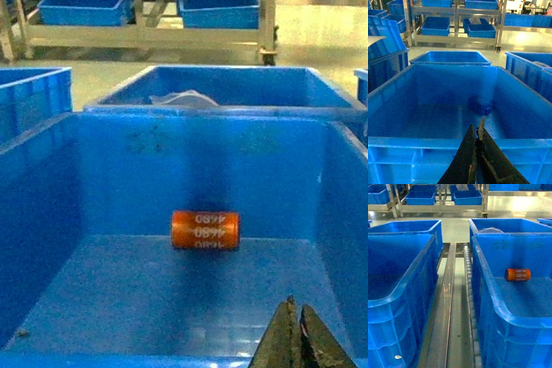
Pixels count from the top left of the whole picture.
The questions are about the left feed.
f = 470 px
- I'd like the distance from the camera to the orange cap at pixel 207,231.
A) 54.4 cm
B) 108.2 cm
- A)
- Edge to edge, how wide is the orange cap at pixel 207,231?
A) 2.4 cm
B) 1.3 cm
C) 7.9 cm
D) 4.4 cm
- D)
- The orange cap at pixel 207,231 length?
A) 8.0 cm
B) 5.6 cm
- A)
